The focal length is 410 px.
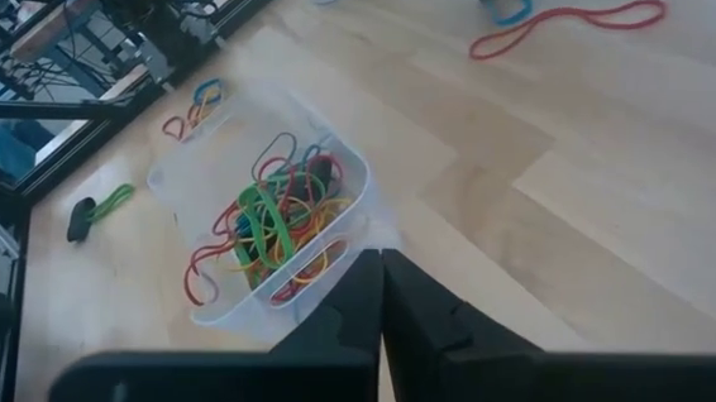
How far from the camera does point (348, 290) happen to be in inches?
3.19

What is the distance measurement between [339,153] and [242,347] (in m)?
0.185

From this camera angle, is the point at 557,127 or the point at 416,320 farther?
the point at 557,127

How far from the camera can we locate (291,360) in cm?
3.5

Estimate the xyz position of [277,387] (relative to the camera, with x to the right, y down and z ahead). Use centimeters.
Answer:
(-0.7, 1.6, 3.4)

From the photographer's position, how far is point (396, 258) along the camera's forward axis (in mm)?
101

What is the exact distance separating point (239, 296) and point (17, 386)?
0.919 ft

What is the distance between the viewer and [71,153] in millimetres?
629

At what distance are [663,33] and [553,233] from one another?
17.7cm

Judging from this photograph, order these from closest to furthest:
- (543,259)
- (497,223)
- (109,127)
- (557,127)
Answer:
(543,259) < (497,223) < (557,127) < (109,127)

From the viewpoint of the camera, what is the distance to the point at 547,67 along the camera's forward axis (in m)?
0.332

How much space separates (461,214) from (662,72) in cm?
16.4

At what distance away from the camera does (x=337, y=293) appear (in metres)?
0.079

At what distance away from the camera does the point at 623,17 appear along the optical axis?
0.327 metres

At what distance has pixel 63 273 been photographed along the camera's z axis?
47.8 cm

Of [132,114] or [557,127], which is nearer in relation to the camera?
[557,127]

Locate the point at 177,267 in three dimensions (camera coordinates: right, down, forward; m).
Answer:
(-0.175, 0.064, 0.390)

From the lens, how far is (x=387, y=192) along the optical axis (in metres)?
0.330

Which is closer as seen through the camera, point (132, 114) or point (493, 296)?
point (493, 296)

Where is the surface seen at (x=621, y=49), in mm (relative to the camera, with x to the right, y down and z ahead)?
(193, -111, 310)

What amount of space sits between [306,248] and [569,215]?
0.161 m

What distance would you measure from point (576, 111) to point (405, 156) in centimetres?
12.7

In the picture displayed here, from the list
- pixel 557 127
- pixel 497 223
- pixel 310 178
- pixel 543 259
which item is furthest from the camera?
pixel 310 178
